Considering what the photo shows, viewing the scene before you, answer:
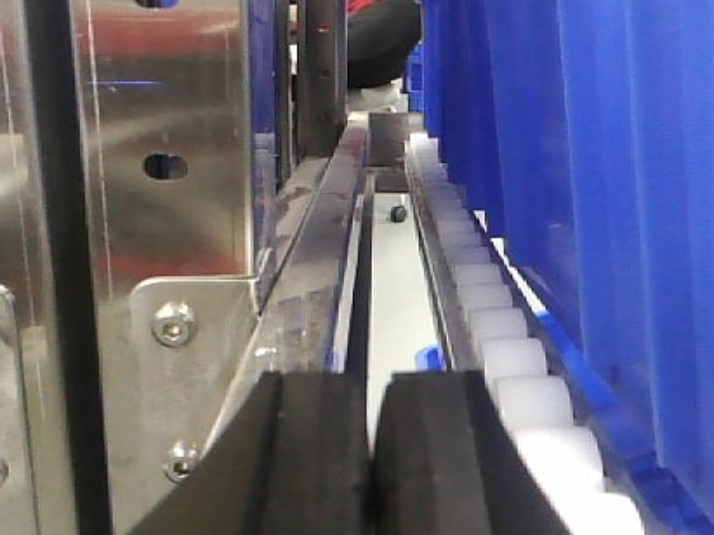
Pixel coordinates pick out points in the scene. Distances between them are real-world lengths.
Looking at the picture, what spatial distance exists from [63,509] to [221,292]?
0.089m

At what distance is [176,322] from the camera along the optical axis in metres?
0.264

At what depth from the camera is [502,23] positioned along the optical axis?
0.390 metres

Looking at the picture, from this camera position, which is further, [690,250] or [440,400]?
[690,250]

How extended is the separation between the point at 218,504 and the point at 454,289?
1.085 ft

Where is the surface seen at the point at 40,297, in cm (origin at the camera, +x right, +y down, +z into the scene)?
(-9.3, 0.9, 25.6)

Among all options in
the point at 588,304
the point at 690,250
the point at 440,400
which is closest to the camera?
the point at 440,400

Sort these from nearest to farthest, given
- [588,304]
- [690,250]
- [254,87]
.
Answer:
[690,250], [254,87], [588,304]

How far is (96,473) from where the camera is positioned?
28.7 cm

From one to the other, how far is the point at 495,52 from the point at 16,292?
0.258 m

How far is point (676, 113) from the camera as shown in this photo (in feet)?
0.659

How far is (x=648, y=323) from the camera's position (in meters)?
0.231

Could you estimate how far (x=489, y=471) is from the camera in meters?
0.089

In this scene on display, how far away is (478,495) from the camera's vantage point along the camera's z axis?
8.5 centimetres

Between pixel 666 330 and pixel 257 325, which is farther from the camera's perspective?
pixel 257 325

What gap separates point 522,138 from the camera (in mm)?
394

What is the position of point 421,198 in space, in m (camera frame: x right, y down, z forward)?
(0.049, -0.052, 0.648)

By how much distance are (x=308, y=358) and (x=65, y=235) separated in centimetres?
8.0

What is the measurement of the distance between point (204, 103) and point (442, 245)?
26.0 centimetres

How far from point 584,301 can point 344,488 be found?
0.731ft

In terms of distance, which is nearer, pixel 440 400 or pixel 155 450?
pixel 440 400

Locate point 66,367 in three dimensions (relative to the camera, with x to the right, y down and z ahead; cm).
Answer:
(-8.8, 3.0, 26.6)

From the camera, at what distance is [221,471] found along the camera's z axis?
0.293ft
